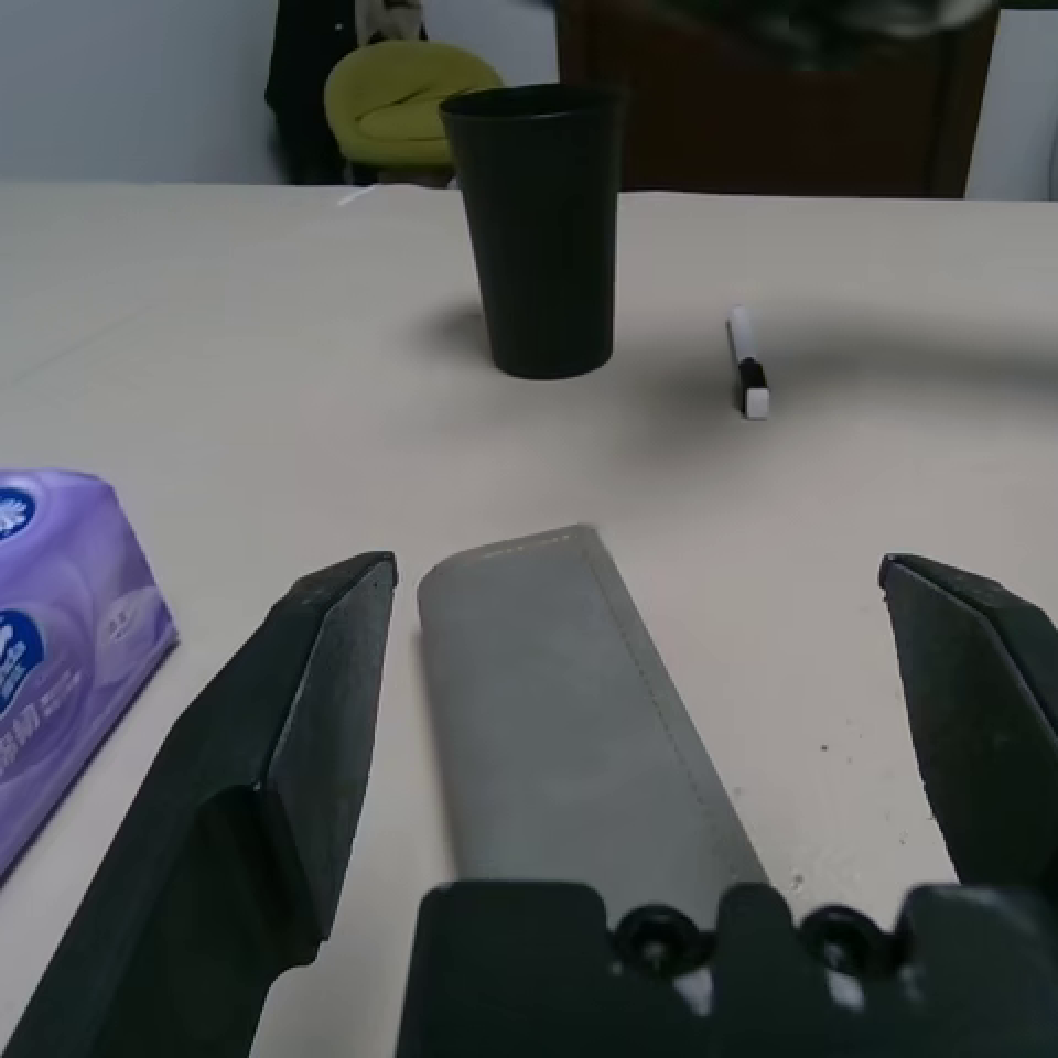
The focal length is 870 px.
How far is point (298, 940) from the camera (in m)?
0.09
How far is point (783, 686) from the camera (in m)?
0.24
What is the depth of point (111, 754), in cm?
23.1
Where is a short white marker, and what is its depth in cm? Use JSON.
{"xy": [750, 386], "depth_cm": 36.8}
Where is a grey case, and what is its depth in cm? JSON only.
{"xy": [580, 776], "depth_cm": 18.3}
